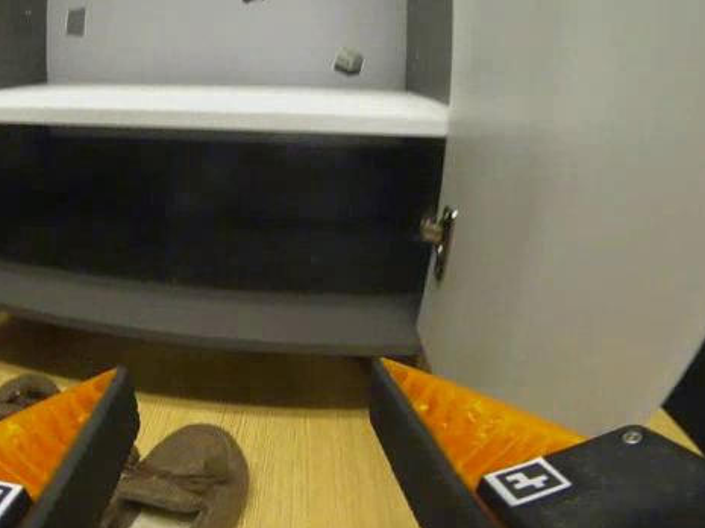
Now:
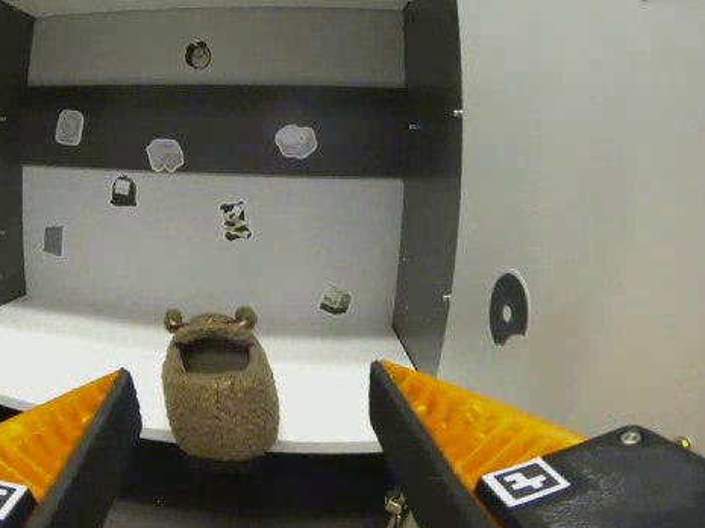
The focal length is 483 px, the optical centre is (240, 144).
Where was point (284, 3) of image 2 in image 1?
out of view
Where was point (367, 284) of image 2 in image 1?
[378, 43]
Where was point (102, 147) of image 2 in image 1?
out of view
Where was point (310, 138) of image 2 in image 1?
out of view
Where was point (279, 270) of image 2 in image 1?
[294, 30]
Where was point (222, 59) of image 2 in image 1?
out of view
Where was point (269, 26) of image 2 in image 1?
out of view
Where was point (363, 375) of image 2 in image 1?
[377, 99]
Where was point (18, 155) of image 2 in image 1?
out of view
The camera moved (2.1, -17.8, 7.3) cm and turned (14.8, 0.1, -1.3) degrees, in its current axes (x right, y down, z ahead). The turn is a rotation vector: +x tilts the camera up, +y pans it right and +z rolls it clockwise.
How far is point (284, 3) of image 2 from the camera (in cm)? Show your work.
Same point in image 1: out of view, so can't triangulate
Depth ≈ 57.7 cm
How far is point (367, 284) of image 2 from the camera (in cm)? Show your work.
Same point in image 1: (378, 43)
Lens distortion: too large to triangulate
Depth ≈ 57.4 cm
